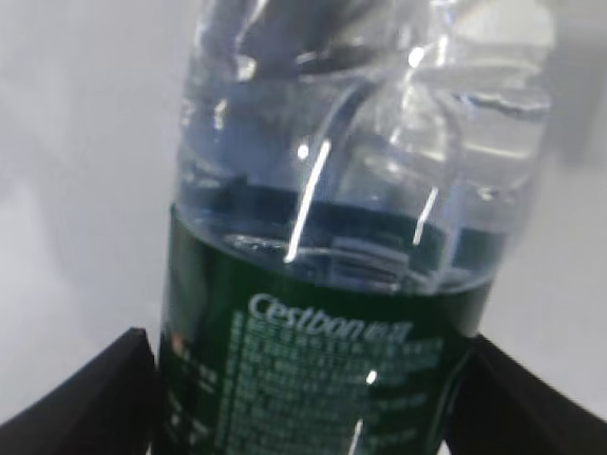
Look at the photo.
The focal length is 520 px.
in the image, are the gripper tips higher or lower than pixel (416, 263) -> lower
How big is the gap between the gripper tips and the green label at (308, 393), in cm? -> 4.1cm
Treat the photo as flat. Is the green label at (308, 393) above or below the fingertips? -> below
